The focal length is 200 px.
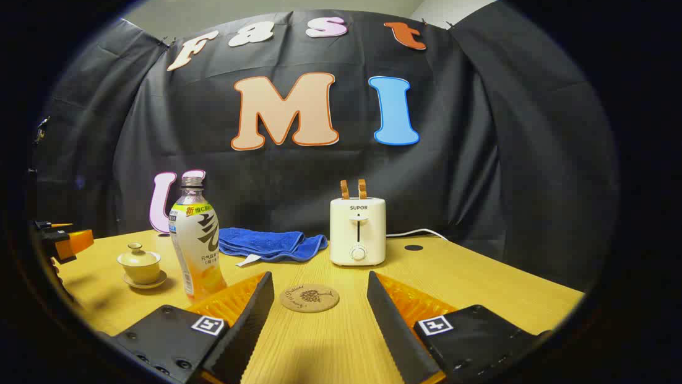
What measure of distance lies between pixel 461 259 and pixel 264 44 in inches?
49.07

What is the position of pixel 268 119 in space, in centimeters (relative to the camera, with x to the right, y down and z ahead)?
(-27.3, -31.3, 67.9)

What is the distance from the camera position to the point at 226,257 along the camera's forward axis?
487 millimetres

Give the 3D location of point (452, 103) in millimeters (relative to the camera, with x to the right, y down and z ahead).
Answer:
(487, -423, 685)

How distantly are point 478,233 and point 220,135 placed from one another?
3.792ft

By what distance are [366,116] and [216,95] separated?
2.187 feet

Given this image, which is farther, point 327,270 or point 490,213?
point 490,213

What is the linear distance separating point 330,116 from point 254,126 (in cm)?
29.5

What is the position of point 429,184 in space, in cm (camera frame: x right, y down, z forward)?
(34.2, -3.0, 71.8)

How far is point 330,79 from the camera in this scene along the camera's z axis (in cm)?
69.1

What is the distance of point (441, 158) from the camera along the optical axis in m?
0.71

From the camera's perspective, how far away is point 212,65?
648mm

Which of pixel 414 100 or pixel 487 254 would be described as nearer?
pixel 487 254

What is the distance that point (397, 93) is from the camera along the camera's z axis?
28.20 inches

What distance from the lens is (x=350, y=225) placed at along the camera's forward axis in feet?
1.48

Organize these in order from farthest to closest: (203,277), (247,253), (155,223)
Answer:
(155,223) > (247,253) > (203,277)

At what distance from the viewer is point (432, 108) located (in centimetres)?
71.9

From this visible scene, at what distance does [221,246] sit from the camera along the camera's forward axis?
1.770 feet

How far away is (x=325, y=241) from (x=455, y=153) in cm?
64.8

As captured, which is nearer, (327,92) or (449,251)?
(449,251)

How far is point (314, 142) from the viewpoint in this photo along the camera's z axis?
0.71m

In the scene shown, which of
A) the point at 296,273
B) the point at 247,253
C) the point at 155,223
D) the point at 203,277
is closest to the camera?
the point at 203,277

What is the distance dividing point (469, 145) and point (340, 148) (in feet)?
1.77
